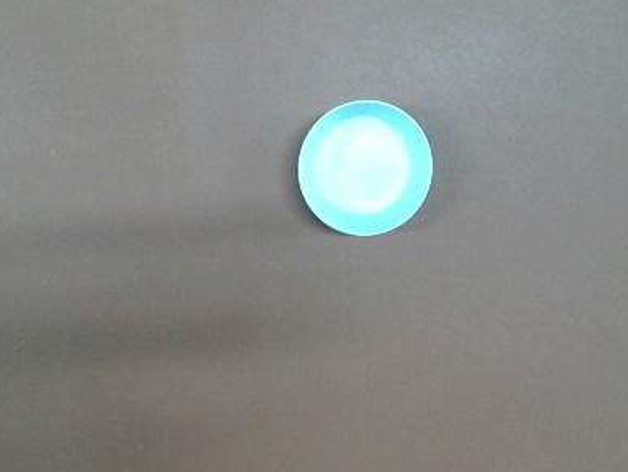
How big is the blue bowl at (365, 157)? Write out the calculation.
Actual span ~ 12.1 cm
Edges: (365, 101), (365, 235)
Apparent span = 235 - 101 = 134 px
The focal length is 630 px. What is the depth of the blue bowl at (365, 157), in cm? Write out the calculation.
Depth = focal length * actual span / apparent span = 630 * 12.1 / 134 = 56.9 cm
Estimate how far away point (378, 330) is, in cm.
63.2
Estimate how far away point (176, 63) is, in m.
0.579
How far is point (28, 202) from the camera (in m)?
0.613
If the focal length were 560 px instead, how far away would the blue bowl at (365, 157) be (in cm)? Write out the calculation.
Depth = focal length * actual span / apparent span = 560 * 12.1 / 134 = 50.6 cm
